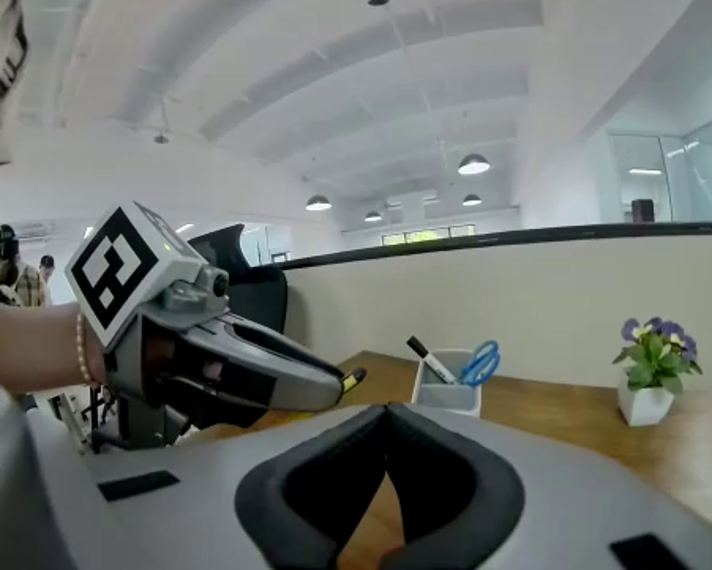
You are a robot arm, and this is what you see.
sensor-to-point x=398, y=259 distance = 0.59 m
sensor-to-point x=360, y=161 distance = 4.91 m
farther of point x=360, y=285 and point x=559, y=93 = point x=559, y=93
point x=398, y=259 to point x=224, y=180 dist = 5.12 m
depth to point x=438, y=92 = 2.92 m
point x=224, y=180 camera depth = 4.38 m
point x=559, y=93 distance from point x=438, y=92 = 1.79 m
